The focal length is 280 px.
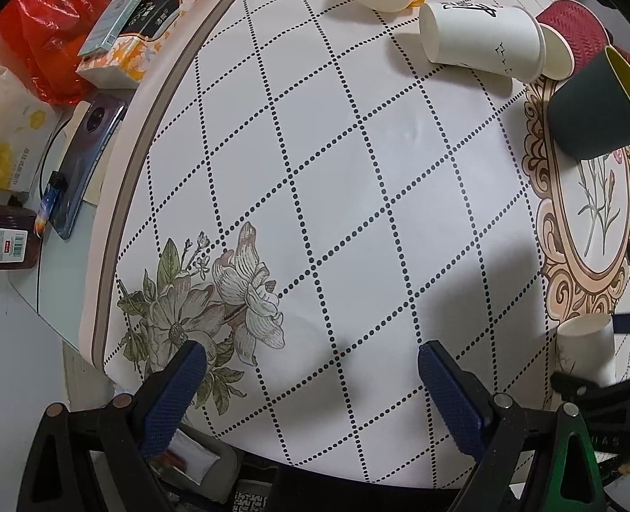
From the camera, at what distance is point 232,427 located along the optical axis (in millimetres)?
184

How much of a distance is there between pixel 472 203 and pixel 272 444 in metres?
0.236

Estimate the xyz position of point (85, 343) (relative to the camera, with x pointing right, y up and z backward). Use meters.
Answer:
(-0.237, -0.089, -0.201)

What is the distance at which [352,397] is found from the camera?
17.6cm

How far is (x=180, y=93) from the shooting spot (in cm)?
19.4

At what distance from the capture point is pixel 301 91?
182 mm

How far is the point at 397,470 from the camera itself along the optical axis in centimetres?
17.0

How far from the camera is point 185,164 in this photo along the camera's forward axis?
0.192 meters

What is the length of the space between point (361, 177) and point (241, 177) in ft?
0.274

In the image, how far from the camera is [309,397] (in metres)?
0.179

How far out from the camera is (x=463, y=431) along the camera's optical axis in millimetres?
66

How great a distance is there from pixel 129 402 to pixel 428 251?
18.0cm

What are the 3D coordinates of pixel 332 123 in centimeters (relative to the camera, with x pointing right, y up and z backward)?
(1.3, 9.4, -18.0)

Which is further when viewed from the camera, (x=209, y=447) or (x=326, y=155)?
(x=209, y=447)

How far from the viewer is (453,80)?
0.169m

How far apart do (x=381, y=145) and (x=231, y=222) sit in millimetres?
117

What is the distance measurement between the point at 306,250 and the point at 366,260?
0.131ft

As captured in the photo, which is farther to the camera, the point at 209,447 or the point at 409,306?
the point at 209,447

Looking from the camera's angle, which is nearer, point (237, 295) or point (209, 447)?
point (237, 295)

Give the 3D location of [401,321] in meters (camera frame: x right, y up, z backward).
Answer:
(0.057, -0.043, -0.174)

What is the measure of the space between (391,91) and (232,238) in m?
0.160
